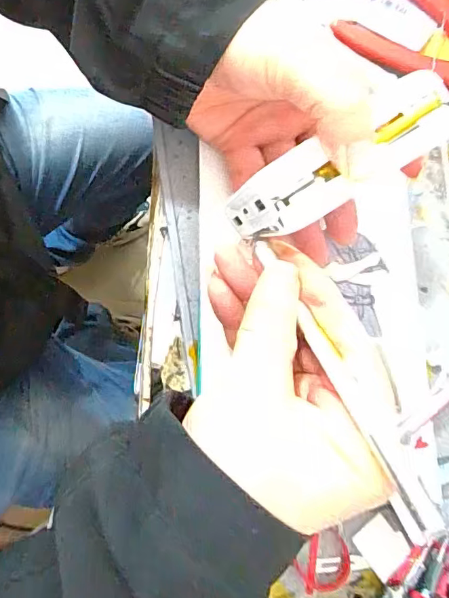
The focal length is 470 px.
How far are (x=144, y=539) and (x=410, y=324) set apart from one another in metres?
0.184

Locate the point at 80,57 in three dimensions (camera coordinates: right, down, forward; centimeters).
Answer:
(-7.0, -11.6, 19.8)

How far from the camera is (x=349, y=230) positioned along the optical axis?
27.0 centimetres

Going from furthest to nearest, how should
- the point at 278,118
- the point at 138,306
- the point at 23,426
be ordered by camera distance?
the point at 138,306
the point at 23,426
the point at 278,118

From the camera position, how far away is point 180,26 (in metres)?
0.189

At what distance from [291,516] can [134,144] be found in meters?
0.466

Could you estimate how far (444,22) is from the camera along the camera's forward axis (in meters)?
0.301

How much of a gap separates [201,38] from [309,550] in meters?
0.263

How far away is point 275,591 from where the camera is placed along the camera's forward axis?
289 mm

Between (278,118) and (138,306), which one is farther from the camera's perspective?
(138,306)

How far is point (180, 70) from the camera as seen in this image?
20.3 centimetres

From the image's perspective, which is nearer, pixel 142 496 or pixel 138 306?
pixel 142 496

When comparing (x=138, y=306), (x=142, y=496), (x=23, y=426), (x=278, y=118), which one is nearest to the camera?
(x=142, y=496)

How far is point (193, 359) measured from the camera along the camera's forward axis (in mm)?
276

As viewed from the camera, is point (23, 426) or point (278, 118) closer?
point (278, 118)

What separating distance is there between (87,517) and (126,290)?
2.691ft

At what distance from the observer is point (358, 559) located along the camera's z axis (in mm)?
296

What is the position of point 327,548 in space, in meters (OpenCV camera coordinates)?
(0.045, 0.123, 0.294)

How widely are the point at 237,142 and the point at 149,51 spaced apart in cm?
7.6

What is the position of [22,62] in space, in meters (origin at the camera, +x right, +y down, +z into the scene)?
(-0.244, -0.284, 0.483)

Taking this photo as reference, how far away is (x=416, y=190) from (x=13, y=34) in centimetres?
45.4

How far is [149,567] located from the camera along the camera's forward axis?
0.609 feet

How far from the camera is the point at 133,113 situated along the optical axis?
537 mm
